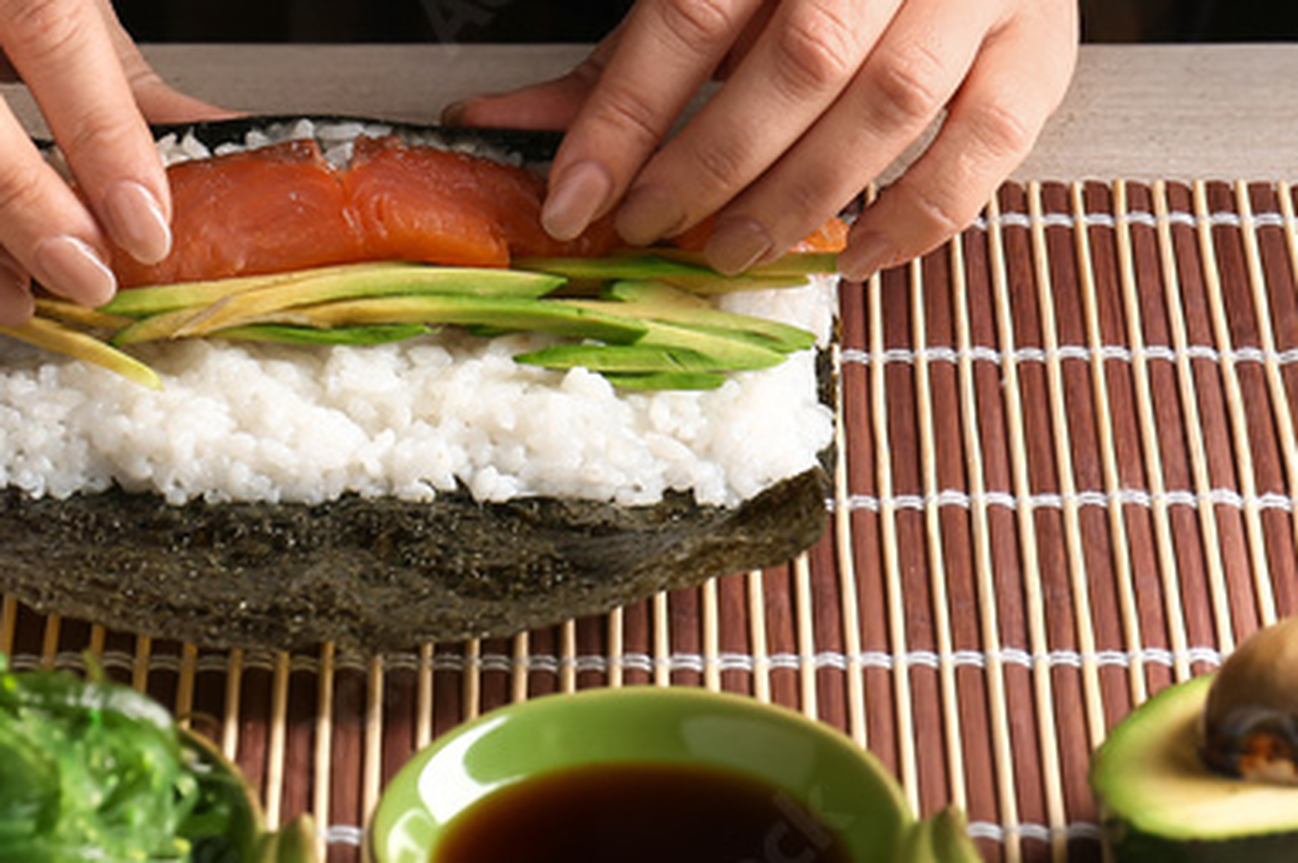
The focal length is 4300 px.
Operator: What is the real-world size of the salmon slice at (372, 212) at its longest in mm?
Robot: 148 millimeters
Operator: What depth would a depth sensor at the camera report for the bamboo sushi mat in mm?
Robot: 843 millimeters
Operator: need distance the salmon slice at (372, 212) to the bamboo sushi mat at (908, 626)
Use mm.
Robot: 138 millimeters
